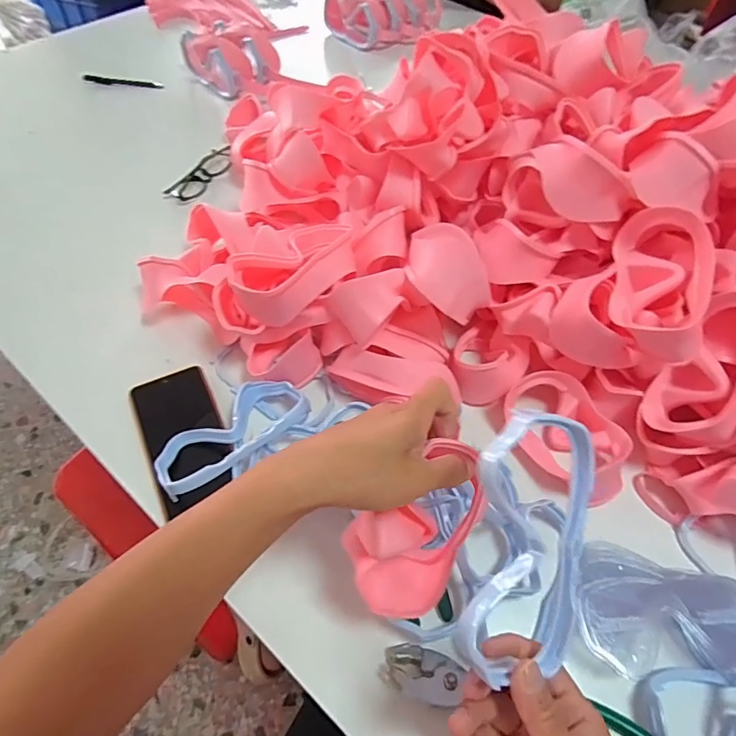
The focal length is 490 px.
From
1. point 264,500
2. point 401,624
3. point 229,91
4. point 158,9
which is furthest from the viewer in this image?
point 158,9

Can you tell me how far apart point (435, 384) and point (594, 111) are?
0.400 meters

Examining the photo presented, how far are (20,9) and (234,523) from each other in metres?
2.454

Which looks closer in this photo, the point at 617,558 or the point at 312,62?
the point at 617,558

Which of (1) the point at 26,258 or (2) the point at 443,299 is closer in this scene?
(2) the point at 443,299

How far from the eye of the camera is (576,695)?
28.4cm

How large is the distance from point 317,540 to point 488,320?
1.020ft

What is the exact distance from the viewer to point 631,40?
0.542 m

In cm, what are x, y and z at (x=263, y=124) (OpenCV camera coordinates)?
(-15.4, -36.0, 72.7)

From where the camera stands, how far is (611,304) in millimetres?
467

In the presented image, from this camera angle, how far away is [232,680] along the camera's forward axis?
40.88 inches

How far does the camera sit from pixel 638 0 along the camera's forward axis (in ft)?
7.033

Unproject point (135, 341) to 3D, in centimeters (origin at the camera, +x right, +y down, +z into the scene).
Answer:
(-27.3, -3.1, 57.7)

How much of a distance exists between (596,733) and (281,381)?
0.375 metres

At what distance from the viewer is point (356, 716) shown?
0.378 m

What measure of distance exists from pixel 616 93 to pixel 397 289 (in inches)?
12.85

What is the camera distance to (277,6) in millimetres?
1163

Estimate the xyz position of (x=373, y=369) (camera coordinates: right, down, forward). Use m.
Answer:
(0.006, 0.001, 0.484)

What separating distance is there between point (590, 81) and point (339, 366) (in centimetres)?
40.5

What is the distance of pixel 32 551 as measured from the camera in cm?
118.1

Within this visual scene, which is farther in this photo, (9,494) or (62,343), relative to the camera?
(9,494)

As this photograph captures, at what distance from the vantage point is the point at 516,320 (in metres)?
0.503

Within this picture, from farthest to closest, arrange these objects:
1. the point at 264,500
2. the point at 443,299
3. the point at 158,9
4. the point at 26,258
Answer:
the point at 158,9 > the point at 26,258 > the point at 443,299 > the point at 264,500
